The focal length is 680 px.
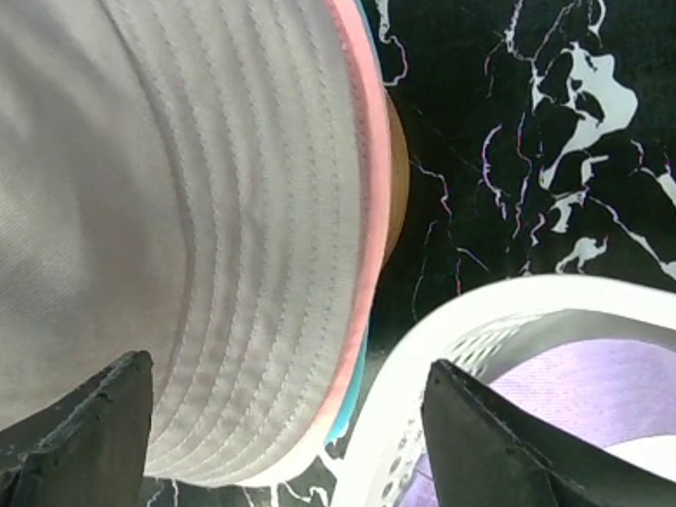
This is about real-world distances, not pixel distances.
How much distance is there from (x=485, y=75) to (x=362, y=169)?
12.8 cm

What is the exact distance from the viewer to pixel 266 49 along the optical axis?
188mm

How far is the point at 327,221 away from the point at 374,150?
25 mm

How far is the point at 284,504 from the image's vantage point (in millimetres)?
378

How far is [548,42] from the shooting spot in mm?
290

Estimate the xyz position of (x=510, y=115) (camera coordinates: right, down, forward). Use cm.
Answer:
(7.3, -5.9, 30.0)

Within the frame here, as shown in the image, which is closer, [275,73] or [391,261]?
[275,73]

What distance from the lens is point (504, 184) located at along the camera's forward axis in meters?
0.304

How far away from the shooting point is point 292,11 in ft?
0.624

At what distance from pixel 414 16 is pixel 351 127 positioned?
0.456 ft

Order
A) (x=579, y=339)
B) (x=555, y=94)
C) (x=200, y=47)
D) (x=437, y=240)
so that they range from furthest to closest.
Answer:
(x=437, y=240), (x=555, y=94), (x=579, y=339), (x=200, y=47)

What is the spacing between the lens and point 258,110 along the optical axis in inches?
7.39

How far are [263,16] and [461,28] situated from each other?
143 mm

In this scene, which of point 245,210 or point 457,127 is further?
point 457,127

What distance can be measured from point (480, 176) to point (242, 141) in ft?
0.494

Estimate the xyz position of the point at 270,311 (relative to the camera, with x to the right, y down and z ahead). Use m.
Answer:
(-0.020, 0.017, 0.200)

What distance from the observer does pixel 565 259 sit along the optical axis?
296 millimetres

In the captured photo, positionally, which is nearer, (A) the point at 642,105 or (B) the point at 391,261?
(A) the point at 642,105

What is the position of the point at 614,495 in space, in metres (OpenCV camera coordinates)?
(0.030, 0.027, 0.075)

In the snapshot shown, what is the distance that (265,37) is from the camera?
0.187 m

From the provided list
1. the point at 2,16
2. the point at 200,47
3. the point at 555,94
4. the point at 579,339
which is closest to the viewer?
the point at 2,16

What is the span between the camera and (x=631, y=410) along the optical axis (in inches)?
10.44

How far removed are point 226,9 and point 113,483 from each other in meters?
0.126
